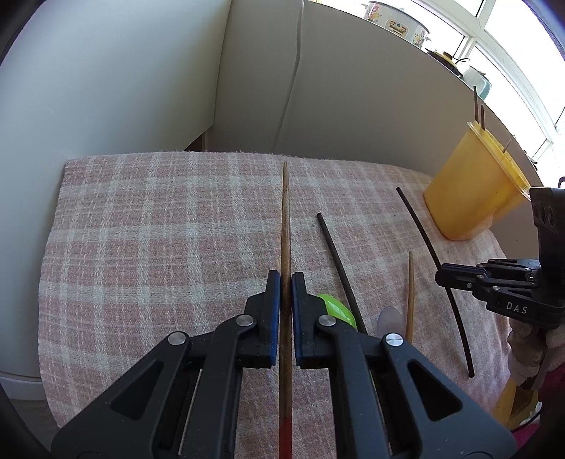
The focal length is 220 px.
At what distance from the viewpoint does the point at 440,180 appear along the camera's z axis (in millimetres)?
234

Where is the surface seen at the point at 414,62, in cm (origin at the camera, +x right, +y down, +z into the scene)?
(21.0, -25.8, 22.7)

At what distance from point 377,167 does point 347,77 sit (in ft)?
0.551

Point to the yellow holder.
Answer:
(469, 190)

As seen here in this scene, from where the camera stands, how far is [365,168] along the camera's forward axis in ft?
0.858

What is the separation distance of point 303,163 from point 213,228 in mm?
125

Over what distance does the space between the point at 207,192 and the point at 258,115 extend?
11.49 inches

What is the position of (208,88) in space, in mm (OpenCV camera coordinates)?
(-145, -262, 346)

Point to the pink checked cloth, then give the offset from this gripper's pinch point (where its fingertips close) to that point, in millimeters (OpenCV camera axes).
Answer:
(159, 230), offset (-93, -30, 15)

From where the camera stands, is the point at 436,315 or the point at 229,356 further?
the point at 436,315

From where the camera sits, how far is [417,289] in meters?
0.178

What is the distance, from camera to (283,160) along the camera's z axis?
0.224 m

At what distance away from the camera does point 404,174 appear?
0.947 feet

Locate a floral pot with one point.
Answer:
[395,21]

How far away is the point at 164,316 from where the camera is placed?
0.377 ft

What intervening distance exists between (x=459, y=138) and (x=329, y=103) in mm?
261

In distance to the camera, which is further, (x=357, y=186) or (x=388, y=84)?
(x=388, y=84)

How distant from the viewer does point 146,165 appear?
17.0 cm

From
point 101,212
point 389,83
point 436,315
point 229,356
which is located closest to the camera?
point 229,356

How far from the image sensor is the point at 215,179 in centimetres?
18.5
